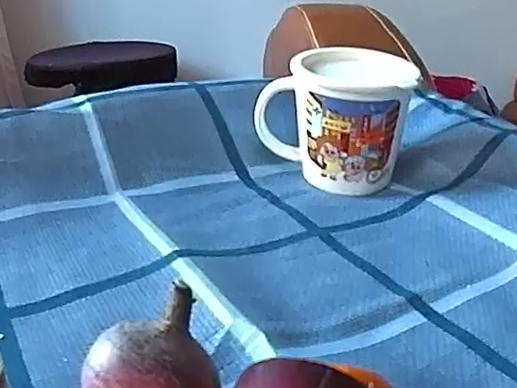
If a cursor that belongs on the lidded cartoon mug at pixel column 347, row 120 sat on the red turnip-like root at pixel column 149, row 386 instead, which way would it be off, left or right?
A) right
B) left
B)
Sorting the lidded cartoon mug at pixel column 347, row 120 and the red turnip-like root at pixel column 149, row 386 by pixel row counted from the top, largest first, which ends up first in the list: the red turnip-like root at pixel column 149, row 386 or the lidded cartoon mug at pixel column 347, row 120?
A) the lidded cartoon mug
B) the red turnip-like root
B)
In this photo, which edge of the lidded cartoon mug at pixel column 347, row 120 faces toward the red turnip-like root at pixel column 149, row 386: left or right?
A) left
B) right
A)
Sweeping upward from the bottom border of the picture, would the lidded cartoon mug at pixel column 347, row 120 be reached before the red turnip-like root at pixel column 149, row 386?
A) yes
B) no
B)
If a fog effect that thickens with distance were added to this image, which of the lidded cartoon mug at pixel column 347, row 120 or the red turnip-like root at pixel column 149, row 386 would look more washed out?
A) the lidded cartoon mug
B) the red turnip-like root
A)
